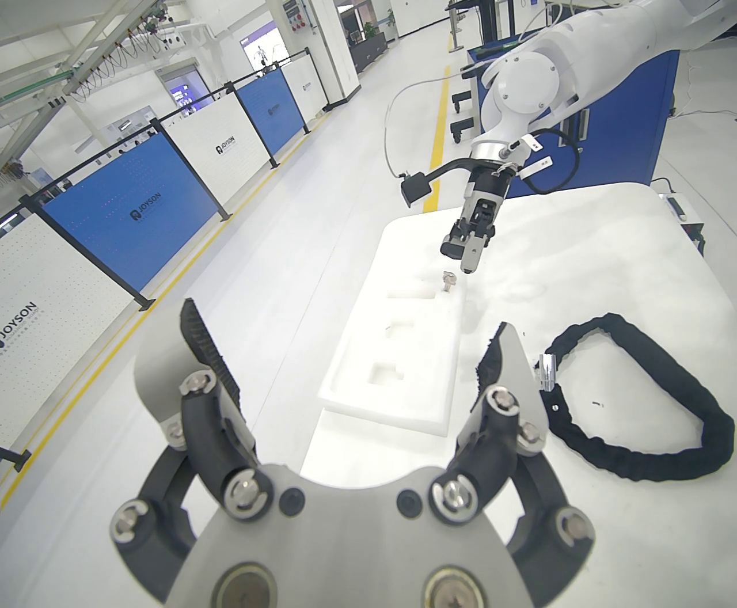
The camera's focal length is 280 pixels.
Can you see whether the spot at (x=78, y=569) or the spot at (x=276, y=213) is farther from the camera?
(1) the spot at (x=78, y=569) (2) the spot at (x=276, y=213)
2
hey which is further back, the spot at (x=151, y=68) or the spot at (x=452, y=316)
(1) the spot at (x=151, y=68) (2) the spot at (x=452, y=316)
1
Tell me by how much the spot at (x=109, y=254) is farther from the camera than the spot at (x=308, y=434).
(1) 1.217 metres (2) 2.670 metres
1
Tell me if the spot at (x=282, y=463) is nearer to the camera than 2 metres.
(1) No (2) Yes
2
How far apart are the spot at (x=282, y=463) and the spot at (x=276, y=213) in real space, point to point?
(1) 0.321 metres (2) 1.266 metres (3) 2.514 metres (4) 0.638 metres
3
